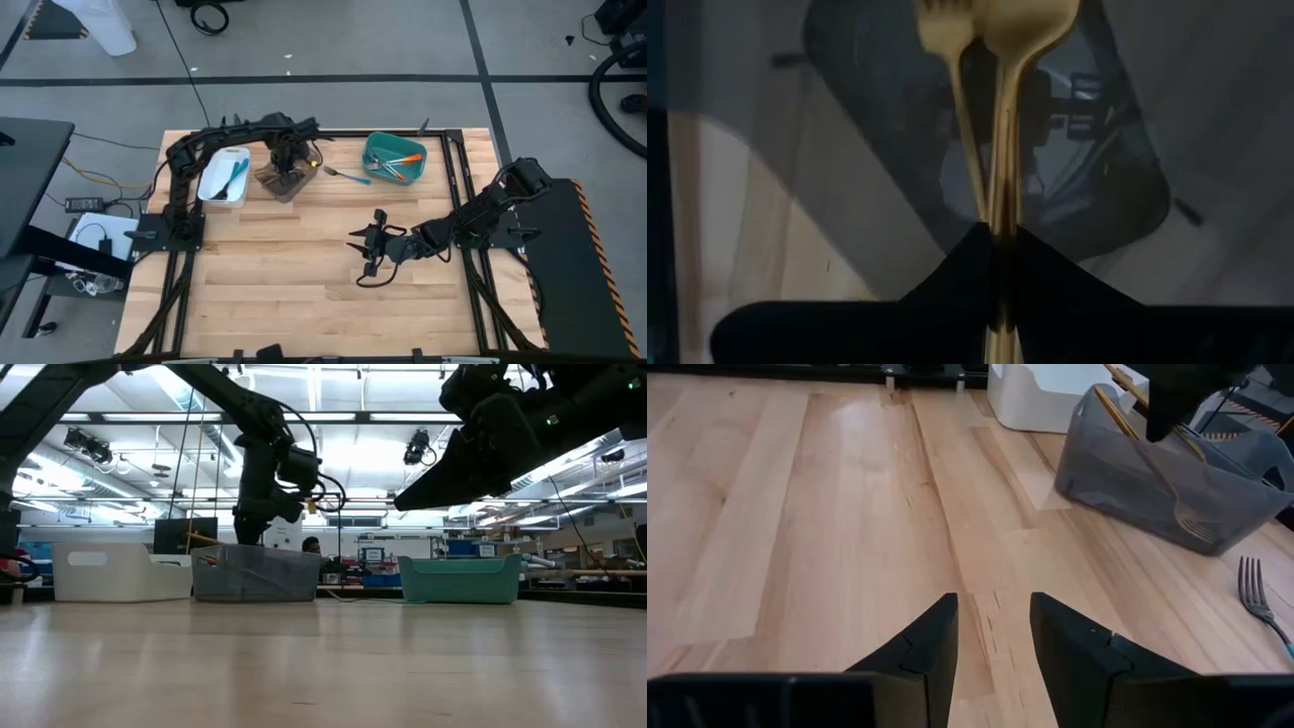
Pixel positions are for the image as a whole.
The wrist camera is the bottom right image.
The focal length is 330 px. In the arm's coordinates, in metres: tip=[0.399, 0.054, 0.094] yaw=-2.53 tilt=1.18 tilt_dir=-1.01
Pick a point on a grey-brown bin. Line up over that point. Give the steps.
Grey-brown bin: at (1153, 471)
Where the gripper would land: (964, 718)
Gap right in the image ≈ 0.155 m
Gap up in the image ≈ 0.186 m
Image right, in the arm's axes = (cos(yaw), sin(yaw)) = (cos(-2.53), sin(-2.53)) = (-0.819, -0.574)
Image up, in the arm's axes = (-sin(yaw), cos(yaw)) = (0.574, -0.819)
Move = gap right × image right + gap up × image up = 0.155 × (-0.819, -0.574) + 0.186 × (0.574, -0.819) = (-0.020, -0.241) m
Goal = tip + move = (0.399, 0.054) + (-0.020, -0.241) = (0.379, -0.187) m
Distance to move = √((-0.020)² + (-0.241)²) = 0.242 m
Lined up before the move (within 0.02 m)? 0.242 ≥ 0.02, so no
